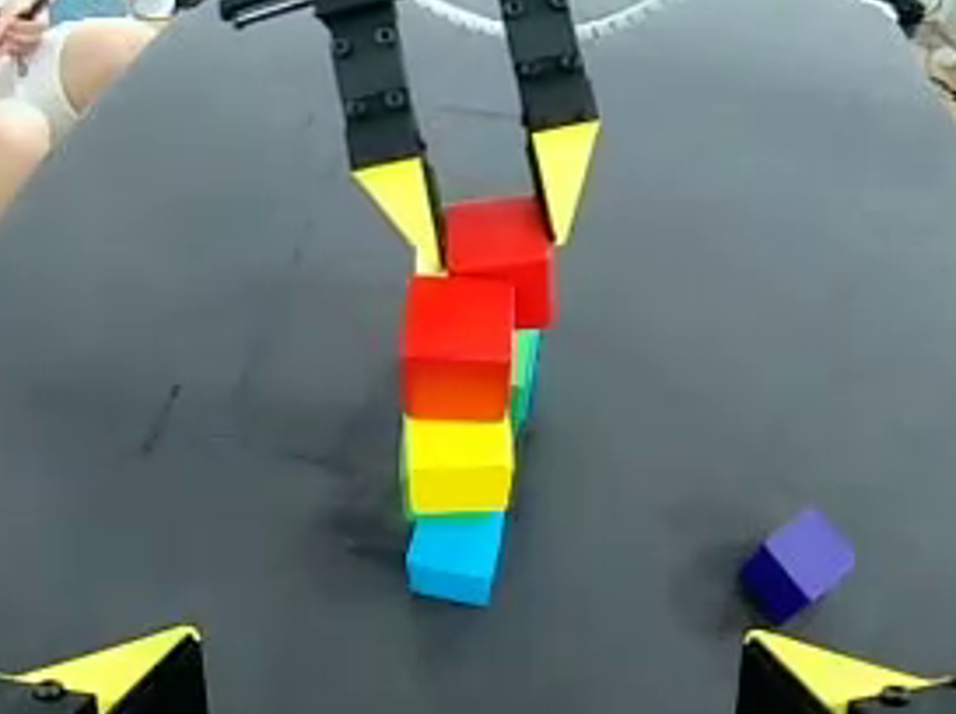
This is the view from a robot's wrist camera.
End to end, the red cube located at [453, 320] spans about 4.0 cm.
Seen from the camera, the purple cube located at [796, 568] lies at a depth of 25.4 cm.
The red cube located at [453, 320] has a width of 2.9 cm.
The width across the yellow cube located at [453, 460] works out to 3.2 cm.
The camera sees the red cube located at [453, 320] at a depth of 20.6 cm.
